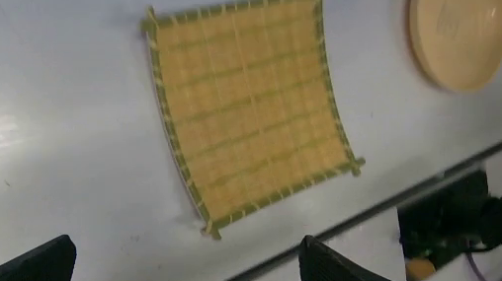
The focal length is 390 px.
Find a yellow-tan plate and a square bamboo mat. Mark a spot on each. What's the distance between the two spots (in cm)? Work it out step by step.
Yellow-tan plate: pixel (459, 21), depth: about 55.4 cm
Square bamboo mat: pixel (249, 105), depth: about 41.6 cm
Difference in the image plane: about 35.6 cm
Depth difference = 55.4 - 41.6 = 13.8 cm
Distance = sqrt(difference in the image plane^2 + depth difference^2) = sqrt(35.6^2 + 13.8^2) = 38.2 cm
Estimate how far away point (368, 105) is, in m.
0.492
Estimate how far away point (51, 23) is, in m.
0.331
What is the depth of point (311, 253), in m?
0.128
